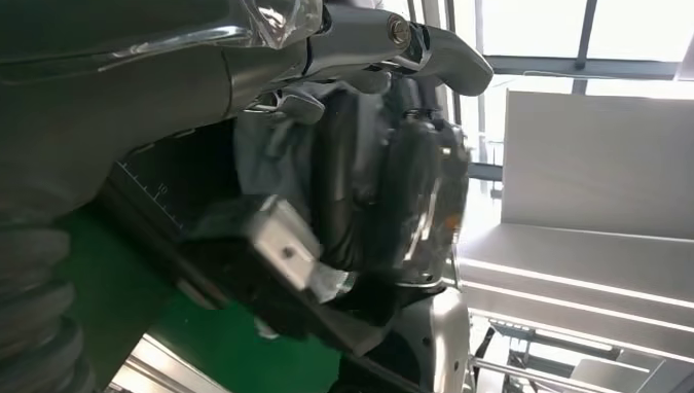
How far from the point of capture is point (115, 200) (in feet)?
0.897

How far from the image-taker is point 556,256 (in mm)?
4445

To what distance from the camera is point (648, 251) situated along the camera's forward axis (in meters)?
4.112

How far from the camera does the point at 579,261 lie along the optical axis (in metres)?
4.353

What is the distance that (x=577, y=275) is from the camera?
4345 millimetres

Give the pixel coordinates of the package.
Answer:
(282, 153)

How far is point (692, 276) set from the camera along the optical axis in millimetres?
3952
